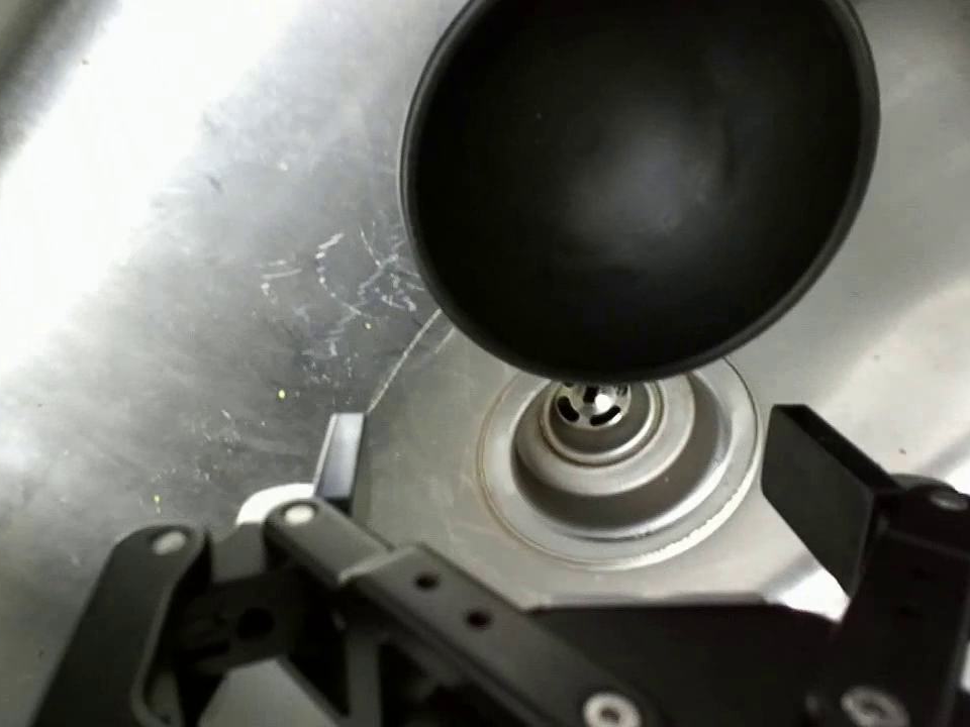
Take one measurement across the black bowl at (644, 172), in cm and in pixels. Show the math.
Physical size ~ 12.3 cm
Edges: (401, 192), (864, 192)
Size in pixels = 864 - 401 = 463 px
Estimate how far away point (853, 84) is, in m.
0.18
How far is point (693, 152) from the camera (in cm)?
22.8
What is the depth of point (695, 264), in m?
0.23
